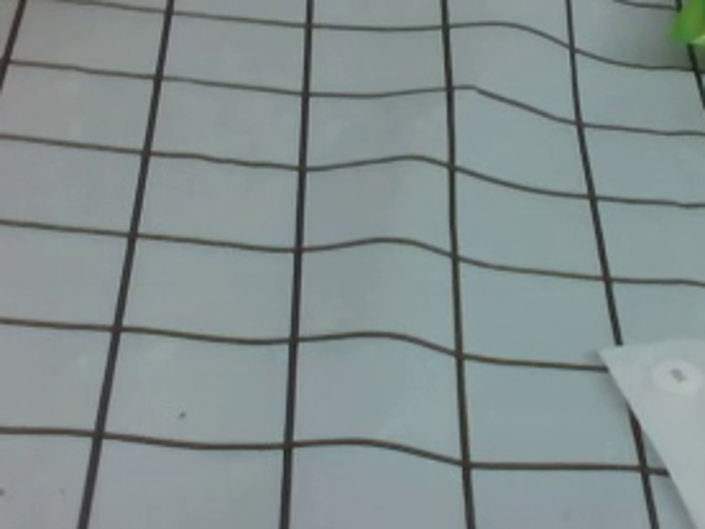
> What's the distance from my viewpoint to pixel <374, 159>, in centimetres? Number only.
54.1
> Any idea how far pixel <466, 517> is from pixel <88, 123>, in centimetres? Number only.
20.4
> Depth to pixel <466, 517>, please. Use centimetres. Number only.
41.9
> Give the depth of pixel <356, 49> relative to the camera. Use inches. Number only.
23.3
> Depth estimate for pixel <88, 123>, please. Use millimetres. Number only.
537
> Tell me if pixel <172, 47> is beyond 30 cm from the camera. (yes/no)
yes
